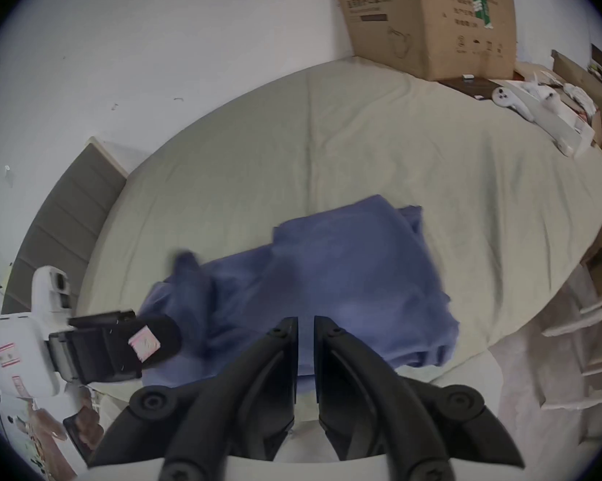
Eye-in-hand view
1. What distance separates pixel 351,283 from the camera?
approximately 18.2 cm
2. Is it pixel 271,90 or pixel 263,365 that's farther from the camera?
pixel 271,90
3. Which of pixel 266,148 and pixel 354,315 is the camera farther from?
pixel 266,148
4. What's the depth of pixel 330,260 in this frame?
approximately 20.1 cm
